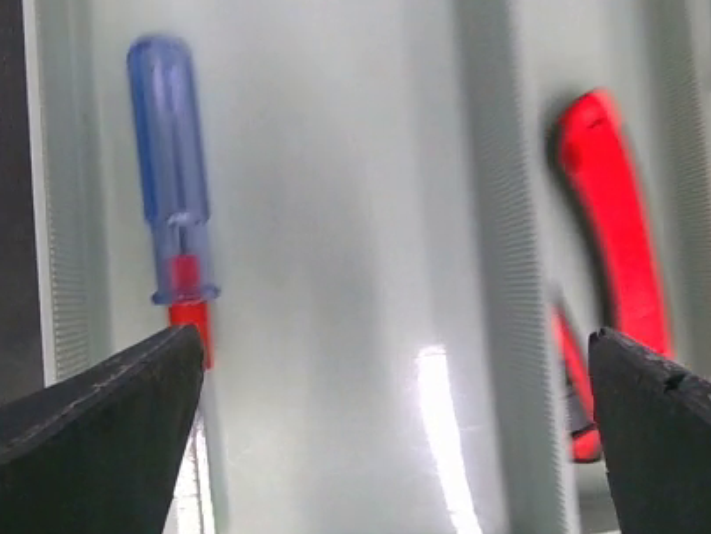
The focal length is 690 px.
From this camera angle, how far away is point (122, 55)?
25.8 cm

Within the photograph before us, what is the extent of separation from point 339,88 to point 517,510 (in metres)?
0.179

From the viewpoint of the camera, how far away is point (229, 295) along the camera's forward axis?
0.259 metres

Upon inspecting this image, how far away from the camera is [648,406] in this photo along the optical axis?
0.111 m

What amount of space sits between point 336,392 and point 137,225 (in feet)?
0.316

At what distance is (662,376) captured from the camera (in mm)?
108

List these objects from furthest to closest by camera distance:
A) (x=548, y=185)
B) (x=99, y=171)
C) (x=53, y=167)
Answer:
(x=548, y=185) > (x=99, y=171) > (x=53, y=167)

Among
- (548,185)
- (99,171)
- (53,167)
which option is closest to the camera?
(53,167)

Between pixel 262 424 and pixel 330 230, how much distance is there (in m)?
0.077

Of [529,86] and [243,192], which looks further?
[243,192]

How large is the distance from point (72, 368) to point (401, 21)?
17.6 centimetres

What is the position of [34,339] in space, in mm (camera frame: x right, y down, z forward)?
(-198, 45, 434)

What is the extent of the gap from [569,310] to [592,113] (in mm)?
98

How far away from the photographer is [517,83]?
0.240 m

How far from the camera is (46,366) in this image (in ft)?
0.708

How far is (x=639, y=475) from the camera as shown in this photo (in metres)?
0.115

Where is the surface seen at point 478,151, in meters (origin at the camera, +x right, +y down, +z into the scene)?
(0.050, -0.046, 0.272)

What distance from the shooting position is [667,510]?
10.3 centimetres

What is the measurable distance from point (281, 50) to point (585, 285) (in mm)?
187

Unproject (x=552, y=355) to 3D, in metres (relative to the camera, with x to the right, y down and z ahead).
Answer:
(0.068, 0.031, 0.233)

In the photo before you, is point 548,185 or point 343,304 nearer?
point 343,304

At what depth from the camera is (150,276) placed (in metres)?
0.256
